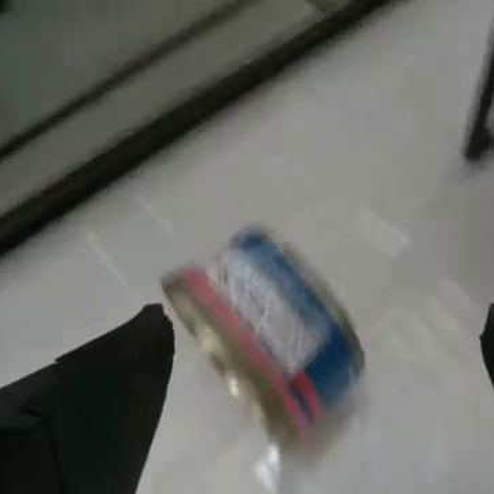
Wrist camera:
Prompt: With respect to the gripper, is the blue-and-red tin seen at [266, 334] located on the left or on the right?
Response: Left.

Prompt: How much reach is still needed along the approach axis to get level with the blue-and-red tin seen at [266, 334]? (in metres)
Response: Approx. 0.023 m.

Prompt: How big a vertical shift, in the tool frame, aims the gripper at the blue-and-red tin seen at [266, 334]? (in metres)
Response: Down by 0.015 m.

